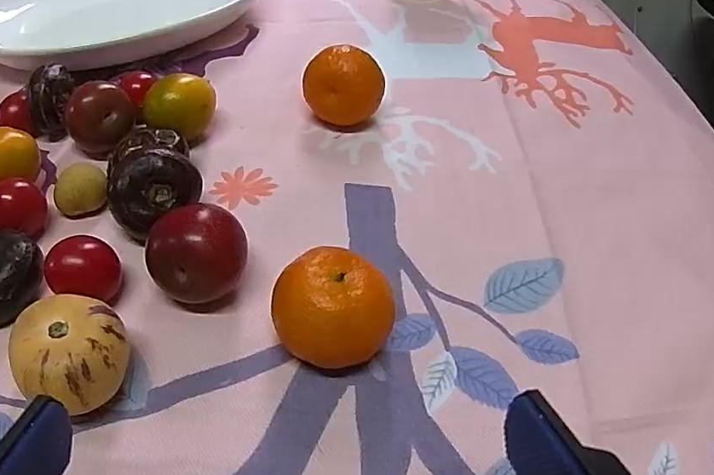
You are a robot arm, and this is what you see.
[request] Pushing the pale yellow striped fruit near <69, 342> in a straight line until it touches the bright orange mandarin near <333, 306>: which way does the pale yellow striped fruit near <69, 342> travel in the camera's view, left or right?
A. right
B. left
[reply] A
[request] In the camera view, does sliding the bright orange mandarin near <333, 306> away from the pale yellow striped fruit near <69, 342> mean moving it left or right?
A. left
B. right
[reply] B
